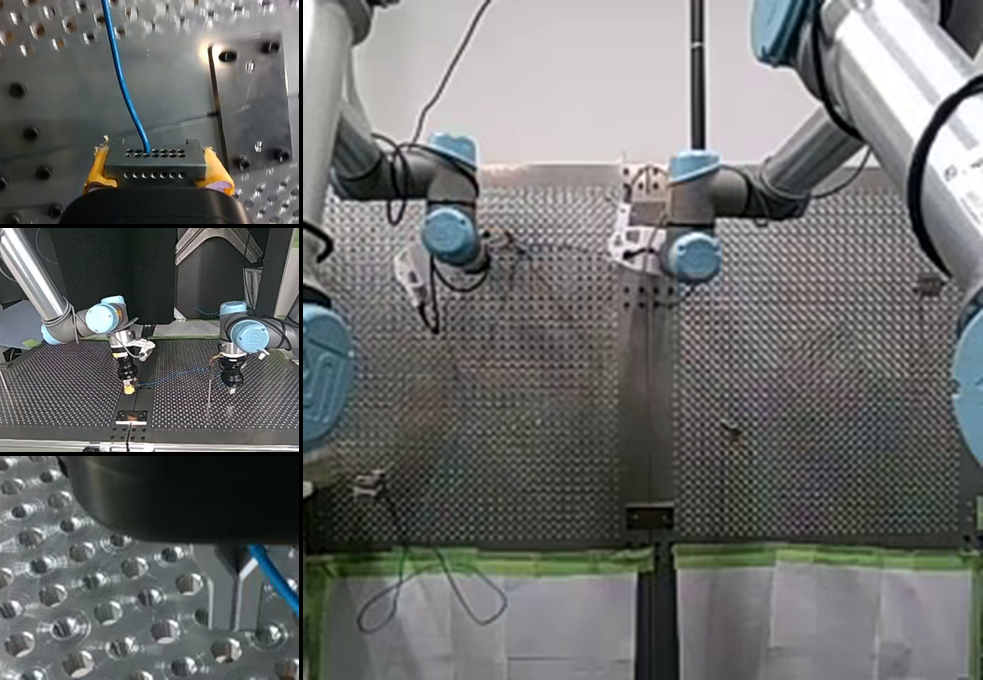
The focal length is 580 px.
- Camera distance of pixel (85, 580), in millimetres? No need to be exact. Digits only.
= 199
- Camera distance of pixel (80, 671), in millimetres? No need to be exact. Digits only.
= 182
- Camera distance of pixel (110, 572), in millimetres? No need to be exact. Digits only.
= 200
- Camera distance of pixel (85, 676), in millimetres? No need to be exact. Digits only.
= 175
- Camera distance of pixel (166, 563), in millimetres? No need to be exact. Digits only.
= 200
